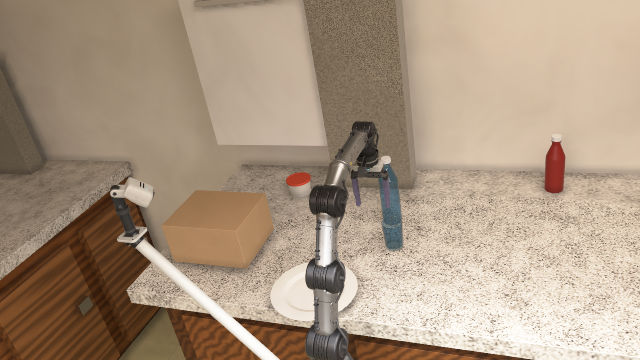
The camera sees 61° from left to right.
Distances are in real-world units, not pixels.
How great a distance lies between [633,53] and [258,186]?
59.46 inches

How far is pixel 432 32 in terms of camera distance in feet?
6.60

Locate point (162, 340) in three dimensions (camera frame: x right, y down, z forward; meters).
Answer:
(-0.862, 0.878, 2.994)

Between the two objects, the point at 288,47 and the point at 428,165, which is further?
the point at 428,165

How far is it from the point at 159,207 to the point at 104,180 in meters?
0.36

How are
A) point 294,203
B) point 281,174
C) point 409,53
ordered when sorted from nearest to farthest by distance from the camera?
point 409,53
point 294,203
point 281,174

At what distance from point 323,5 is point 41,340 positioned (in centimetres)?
186.0

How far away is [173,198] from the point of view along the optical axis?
2908 mm

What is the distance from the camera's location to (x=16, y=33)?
8.812ft

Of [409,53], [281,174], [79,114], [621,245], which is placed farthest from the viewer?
[79,114]

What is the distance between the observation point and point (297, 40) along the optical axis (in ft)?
6.70

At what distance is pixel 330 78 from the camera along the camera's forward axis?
205.4 cm

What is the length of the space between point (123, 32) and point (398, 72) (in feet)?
4.29

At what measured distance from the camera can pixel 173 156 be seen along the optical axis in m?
2.75

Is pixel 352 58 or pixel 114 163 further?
pixel 114 163

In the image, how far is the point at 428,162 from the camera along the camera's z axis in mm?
2290

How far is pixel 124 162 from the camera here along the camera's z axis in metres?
2.88

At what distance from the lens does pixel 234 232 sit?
181.2 cm

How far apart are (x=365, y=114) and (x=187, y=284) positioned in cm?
97.9

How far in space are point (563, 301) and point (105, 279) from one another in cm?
213.6

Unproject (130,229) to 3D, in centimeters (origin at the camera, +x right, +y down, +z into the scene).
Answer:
(-49.2, 12.8, 141.9)

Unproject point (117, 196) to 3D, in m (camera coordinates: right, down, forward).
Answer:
(-0.506, 0.041, 1.368)
